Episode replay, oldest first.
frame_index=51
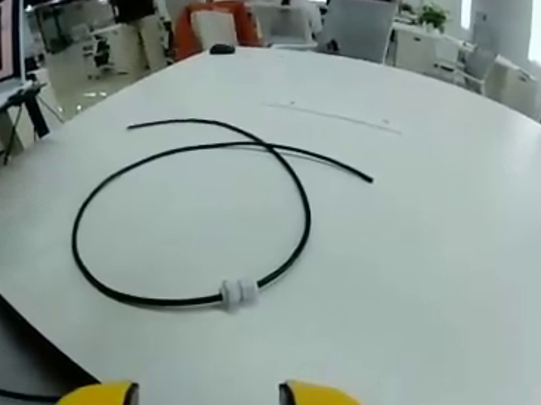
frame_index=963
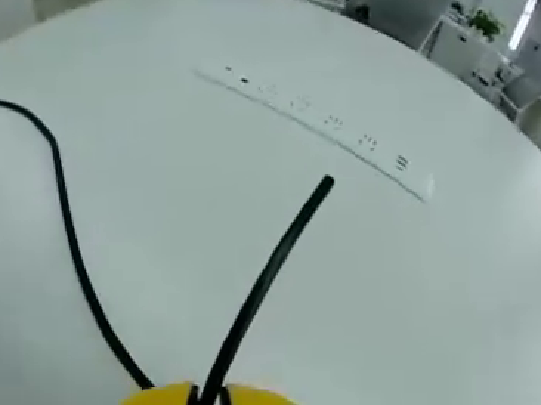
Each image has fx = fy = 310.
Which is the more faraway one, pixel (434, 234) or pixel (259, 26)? Pixel (259, 26).
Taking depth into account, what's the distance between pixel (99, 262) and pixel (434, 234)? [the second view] 27.8 cm.
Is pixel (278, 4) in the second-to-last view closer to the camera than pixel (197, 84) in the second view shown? No.
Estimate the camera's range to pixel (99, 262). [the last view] 17.4 cm.
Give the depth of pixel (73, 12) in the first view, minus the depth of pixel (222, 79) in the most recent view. 310.2 cm.
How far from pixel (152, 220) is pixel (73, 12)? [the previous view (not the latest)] 513.7 cm.
